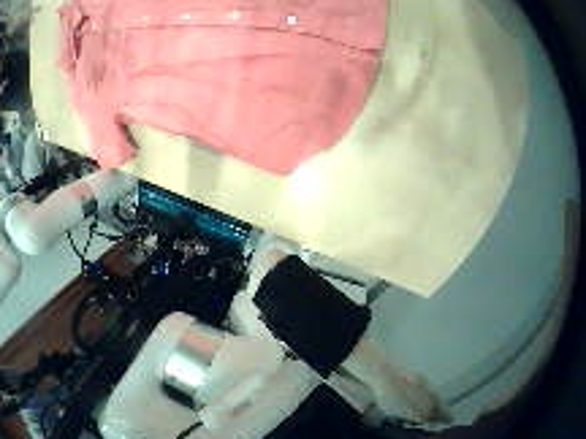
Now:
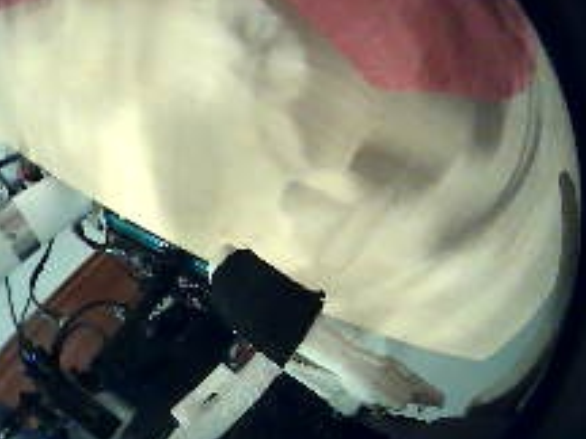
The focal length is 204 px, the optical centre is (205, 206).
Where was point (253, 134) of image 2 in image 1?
[221, 142]
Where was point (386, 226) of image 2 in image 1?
[275, 173]
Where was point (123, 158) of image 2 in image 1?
[165, 153]
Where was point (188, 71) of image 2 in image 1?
[198, 119]
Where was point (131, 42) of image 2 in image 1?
[175, 104]
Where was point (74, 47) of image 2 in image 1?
[143, 98]
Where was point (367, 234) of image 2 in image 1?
[268, 177]
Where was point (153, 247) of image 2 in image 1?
[170, 215]
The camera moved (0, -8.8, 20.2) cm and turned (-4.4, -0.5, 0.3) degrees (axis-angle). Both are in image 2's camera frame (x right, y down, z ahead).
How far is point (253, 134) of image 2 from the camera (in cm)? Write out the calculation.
Match in image 1: (221, 142)
Lens distortion: small
With the camera's turn undone = (221, 142) rotated by (4.4, 0.5, -0.3) degrees = (223, 124)
Parallax in x = 223 - 253 = -30 px
Pixels from centre = 223 - 205 = 18 px
Depth = (focal length × move right - pixels from centre × move ahead) / parallax = (204 × 0 - 18 × 20.2) / (-30) = (0 - 363.6) / (-30) = -363.6 / (-30) = 12.1 cm
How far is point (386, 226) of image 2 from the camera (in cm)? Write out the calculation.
Match in image 1: (275, 173)
Lens distortion: too large to triangulate
Depth by eye ≈ 9.8 cm
